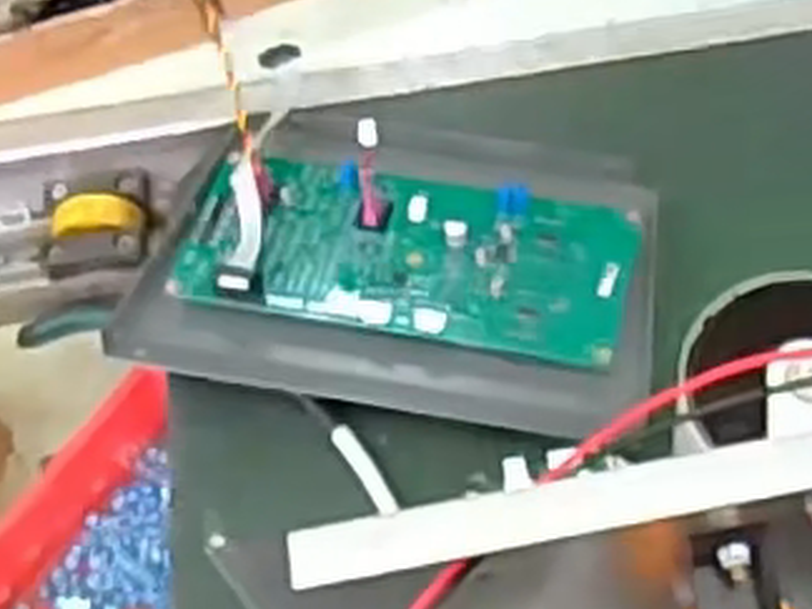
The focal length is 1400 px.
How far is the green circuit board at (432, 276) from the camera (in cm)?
63.2
